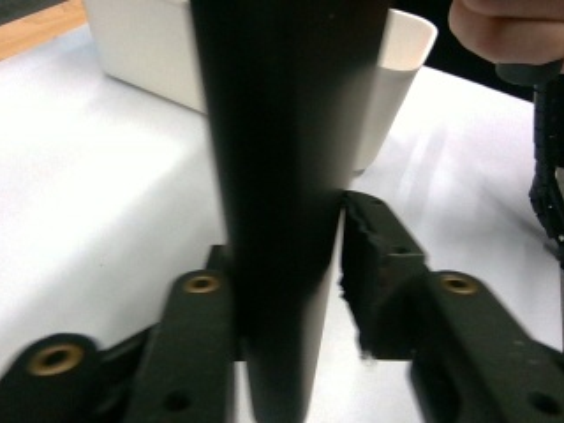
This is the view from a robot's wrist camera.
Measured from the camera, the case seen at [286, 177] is 62 mm away.
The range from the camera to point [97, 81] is 346 mm.
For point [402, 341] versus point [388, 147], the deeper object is point [388, 147].
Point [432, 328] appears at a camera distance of 68 mm.
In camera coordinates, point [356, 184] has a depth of 301 mm.
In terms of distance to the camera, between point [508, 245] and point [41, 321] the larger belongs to point [508, 245].
